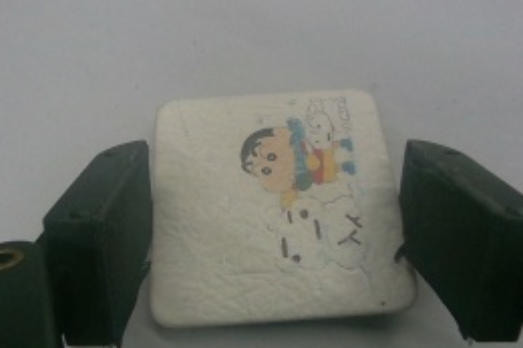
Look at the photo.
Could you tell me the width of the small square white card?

Just about 51 mm.

